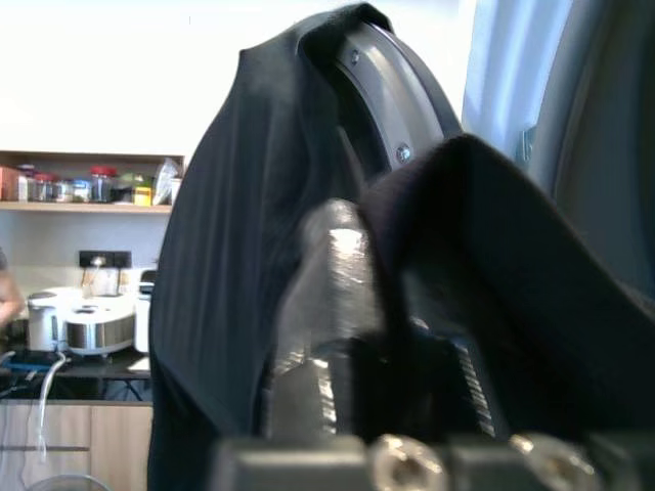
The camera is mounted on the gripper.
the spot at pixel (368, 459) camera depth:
5.3 centimeters
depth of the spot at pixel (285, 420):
7.1 centimeters
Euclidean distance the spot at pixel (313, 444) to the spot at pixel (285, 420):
1.9 centimeters
